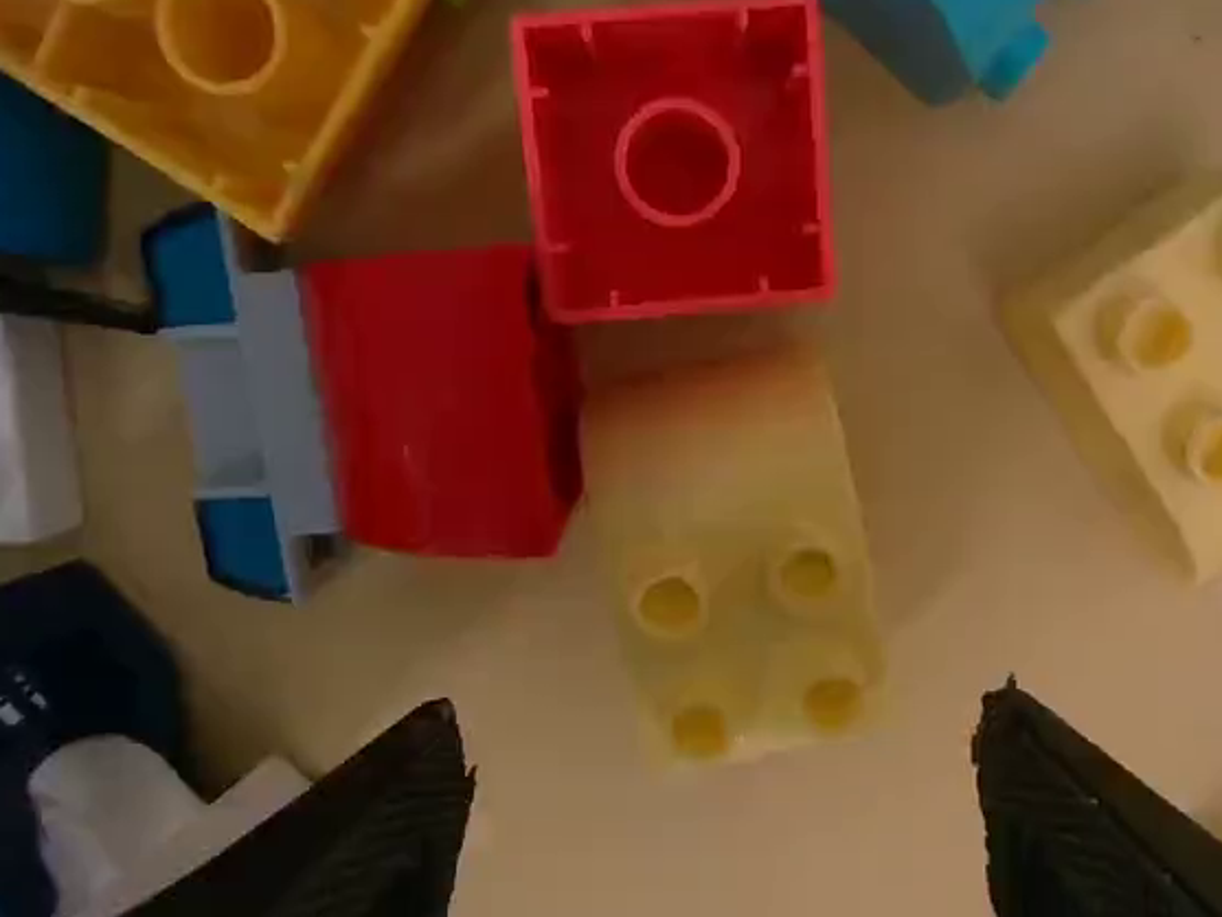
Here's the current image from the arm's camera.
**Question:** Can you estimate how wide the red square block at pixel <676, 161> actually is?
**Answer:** roughly 32 mm

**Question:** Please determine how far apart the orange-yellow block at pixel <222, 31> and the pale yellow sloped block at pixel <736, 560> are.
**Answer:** approx 81 mm

